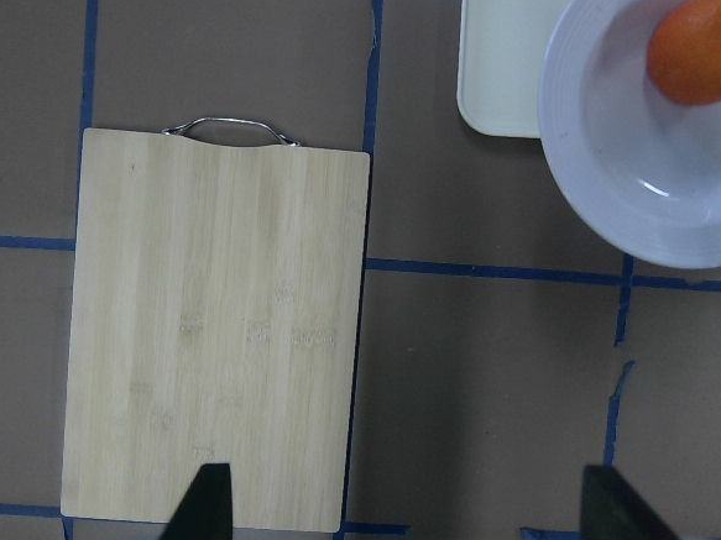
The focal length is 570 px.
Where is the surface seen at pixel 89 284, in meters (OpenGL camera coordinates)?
(-0.231, -0.013, -0.486)

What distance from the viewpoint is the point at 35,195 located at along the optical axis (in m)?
0.491

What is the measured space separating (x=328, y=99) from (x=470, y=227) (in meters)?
0.168

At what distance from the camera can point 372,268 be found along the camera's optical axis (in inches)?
19.92

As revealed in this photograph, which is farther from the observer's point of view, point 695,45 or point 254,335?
point 254,335

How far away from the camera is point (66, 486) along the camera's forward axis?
1.610ft

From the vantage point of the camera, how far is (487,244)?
0.509m

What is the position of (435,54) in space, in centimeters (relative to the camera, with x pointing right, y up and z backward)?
(6.6, 18.8, -50.0)

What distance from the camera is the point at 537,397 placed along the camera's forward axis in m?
0.517

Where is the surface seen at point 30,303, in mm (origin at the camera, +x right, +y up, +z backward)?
(-287, -29, -495)

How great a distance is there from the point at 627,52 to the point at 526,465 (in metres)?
0.353

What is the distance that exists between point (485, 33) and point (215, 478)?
0.465 metres

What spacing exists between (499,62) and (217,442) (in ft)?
1.351

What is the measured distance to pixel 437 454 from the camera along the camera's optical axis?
517 millimetres

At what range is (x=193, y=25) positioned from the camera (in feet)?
1.609

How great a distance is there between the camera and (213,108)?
1.621ft

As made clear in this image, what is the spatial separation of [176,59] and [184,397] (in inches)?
11.41

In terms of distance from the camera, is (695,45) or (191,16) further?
(191,16)

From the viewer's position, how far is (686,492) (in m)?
0.528

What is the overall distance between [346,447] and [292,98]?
1.023 feet

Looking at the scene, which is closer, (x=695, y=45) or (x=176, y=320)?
(x=695, y=45)
